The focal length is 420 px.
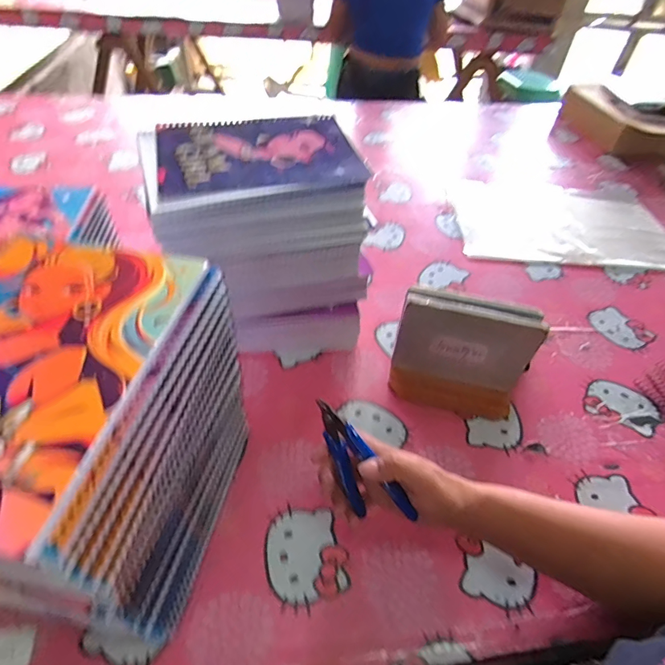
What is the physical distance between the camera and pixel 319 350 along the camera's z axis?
0.549 meters

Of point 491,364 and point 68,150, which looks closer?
point 491,364

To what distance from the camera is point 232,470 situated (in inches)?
17.21

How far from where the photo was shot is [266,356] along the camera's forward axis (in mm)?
539

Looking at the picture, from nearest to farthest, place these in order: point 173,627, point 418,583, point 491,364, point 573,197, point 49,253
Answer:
1. point 49,253
2. point 173,627
3. point 418,583
4. point 491,364
5. point 573,197

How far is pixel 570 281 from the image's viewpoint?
0.676 meters

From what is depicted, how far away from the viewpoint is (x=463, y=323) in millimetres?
462

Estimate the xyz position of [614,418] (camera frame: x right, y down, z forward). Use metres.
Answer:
(0.339, 0.104, 0.508)

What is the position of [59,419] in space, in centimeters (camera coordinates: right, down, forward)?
(-13.9, 4.4, 21.4)

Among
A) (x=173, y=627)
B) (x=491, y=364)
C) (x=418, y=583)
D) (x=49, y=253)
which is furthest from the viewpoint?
(x=491, y=364)

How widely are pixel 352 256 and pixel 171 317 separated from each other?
23.7 cm

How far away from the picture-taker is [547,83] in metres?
2.367

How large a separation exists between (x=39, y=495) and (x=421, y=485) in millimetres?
243

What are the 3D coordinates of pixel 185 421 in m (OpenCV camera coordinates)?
(-0.097, 0.059, 0.279)

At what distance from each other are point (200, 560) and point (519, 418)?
0.373m

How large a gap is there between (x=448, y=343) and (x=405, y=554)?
22.6 cm

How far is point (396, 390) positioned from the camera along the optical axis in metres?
0.515

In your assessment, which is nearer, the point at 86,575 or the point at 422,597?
the point at 86,575

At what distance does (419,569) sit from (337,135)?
45.1 cm

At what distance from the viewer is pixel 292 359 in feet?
1.792

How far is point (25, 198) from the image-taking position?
21.48 inches

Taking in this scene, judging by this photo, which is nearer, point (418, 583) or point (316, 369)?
point (418, 583)

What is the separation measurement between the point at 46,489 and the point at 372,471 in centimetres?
21.2
